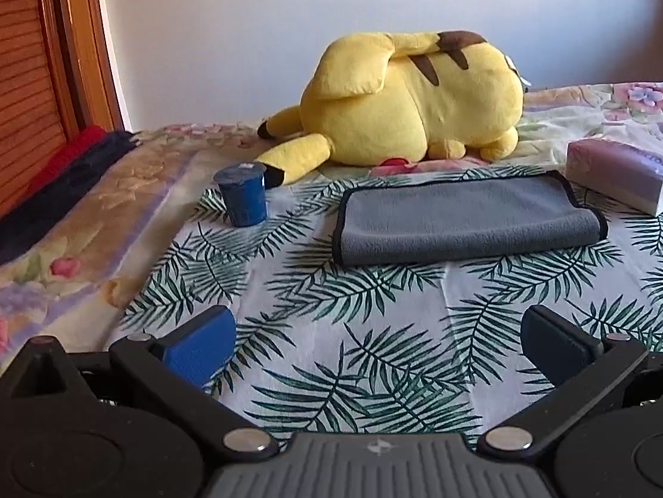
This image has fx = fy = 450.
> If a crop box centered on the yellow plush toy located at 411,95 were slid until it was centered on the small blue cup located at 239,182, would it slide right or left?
Left
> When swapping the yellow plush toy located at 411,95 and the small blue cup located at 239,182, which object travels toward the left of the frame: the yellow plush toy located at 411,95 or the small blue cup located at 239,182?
The yellow plush toy
